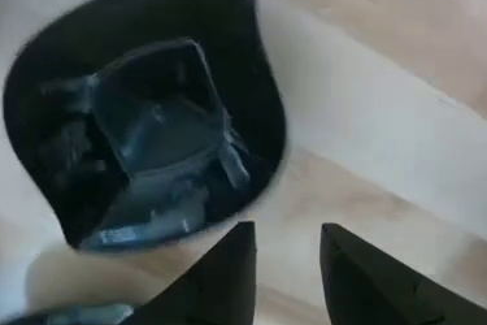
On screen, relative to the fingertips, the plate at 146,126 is higher.
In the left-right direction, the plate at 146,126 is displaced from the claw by 4.1 centimeters left.
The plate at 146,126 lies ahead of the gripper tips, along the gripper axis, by 2.7 centimeters.
